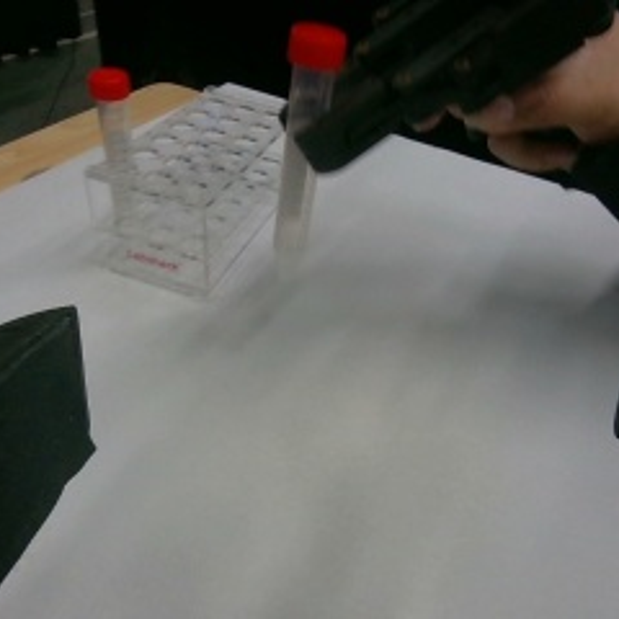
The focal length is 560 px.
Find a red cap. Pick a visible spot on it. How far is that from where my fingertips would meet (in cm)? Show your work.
Where the fingertips would meet: at (346, 347), depth ≈ 11.4 cm
Red cap: at (321, 42), depth ≈ 20.4 cm
Forward = object depth - fingertip depth = 20.4 - 11.4 = 9.0 cm
Right of the fingertips ≈ -0.2 cm
Down from the fingertips ≈ -10.6 cm
Total distance = sqrt(forward^2 + right^2 + down^2) = sqrt(9.0^2 + (-0.2)^2 + (-10.6)^2) = 13.9 cm
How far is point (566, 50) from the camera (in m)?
0.208
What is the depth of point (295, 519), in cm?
25.6
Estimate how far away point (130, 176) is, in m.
0.334
